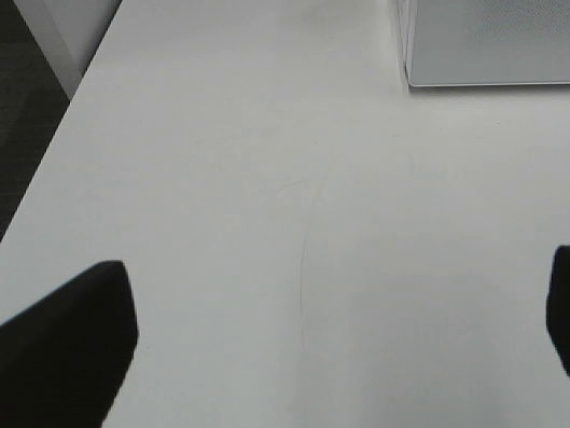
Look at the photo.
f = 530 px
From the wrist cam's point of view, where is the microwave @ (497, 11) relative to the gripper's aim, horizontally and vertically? Adjust 14.1cm right and 3.9cm up.
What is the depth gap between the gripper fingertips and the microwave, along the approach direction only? Roughly 38.6cm.
